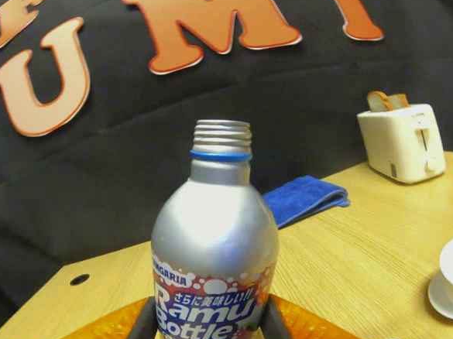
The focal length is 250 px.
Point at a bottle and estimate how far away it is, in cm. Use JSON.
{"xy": [213, 262], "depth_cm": 9.0}
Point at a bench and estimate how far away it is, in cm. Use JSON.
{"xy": [392, 224], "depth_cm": 28.0}
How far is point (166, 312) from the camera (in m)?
0.108
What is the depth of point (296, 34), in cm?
43.5
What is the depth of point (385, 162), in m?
0.410
